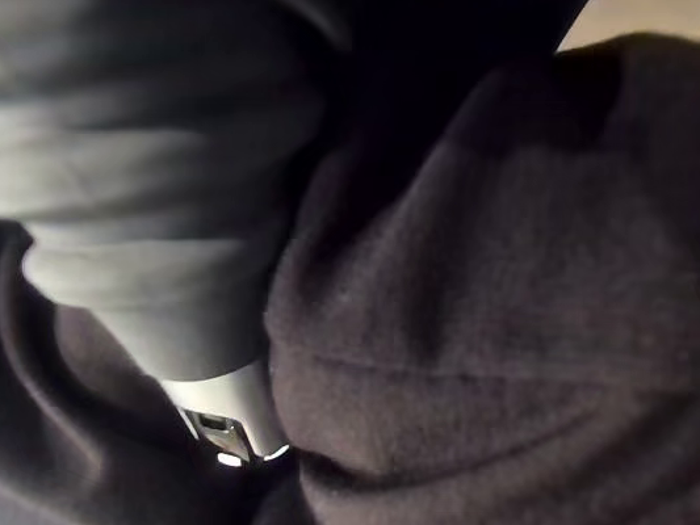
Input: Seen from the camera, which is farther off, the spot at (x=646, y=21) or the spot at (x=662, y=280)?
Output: the spot at (x=646, y=21)
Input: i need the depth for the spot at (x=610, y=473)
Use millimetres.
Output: 86 mm
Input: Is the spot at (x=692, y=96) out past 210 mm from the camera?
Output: no
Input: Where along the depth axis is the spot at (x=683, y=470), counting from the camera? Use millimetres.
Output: 78 mm
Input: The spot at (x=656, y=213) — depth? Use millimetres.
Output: 86 mm
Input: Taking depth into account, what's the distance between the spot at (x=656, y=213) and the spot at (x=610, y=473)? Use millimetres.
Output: 58 mm
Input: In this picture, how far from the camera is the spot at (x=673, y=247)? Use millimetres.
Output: 83 mm
